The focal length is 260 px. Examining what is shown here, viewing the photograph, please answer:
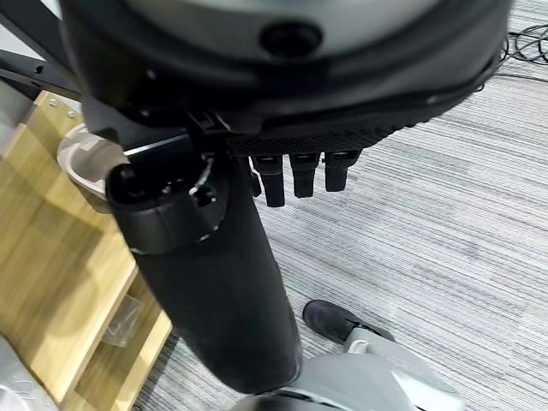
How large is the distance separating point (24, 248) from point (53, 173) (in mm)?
127

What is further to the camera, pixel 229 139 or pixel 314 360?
pixel 314 360

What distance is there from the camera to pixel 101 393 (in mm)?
466

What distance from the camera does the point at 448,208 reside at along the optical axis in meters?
0.565

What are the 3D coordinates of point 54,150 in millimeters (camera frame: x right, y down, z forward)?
(-353, -101, 418)

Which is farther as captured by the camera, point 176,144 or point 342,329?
point 342,329

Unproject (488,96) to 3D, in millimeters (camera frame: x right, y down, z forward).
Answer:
(518, -280, 620)

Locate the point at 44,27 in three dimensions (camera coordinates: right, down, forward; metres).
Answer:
(-0.172, -0.139, 0.192)

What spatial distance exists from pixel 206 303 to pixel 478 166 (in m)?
0.704

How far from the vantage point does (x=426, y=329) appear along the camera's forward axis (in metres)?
0.514

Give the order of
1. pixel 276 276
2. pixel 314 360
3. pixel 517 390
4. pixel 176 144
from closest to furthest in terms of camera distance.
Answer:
pixel 176 144, pixel 276 276, pixel 314 360, pixel 517 390

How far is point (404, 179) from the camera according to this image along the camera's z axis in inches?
23.71

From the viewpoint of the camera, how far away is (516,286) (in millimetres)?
502

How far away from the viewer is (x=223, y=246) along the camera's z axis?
0.070 m

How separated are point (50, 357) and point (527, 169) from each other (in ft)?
3.030

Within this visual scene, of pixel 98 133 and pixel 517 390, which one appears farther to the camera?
pixel 517 390

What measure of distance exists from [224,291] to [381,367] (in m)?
0.188

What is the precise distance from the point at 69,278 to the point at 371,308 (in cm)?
54.1

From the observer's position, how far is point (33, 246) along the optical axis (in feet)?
1.333

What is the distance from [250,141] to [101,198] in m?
0.397

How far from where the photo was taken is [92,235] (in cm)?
39.1

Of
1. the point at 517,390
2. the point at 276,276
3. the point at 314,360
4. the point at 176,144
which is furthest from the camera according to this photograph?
the point at 517,390

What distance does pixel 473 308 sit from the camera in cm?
50.7
